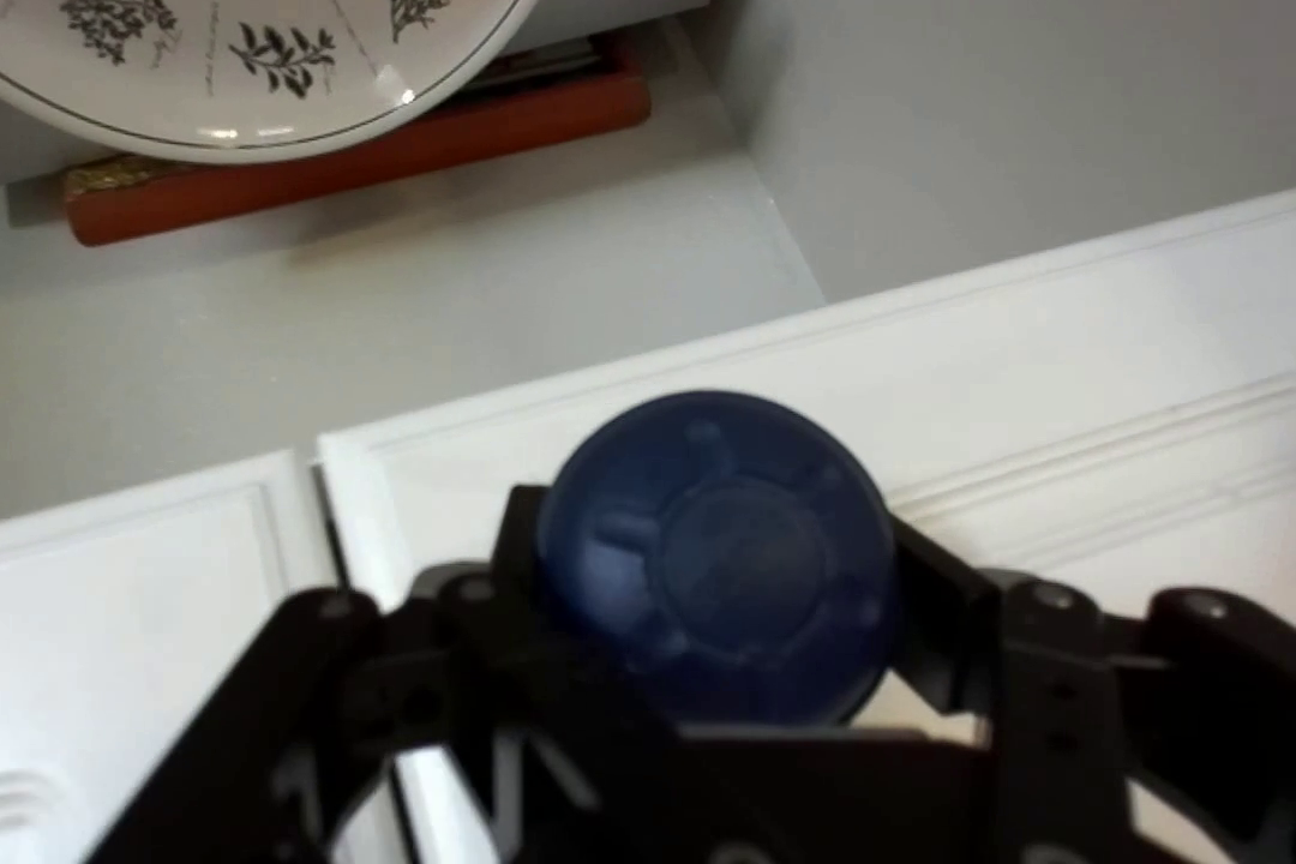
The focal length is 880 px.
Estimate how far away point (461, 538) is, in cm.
21.2
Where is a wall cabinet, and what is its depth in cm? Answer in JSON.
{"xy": [1056, 325], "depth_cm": 24.8}
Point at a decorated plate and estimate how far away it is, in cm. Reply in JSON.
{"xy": [275, 107], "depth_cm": 53.9}
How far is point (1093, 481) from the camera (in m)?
0.23
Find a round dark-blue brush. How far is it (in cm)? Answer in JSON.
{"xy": [709, 463], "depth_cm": 13.3}
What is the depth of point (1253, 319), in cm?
25.0
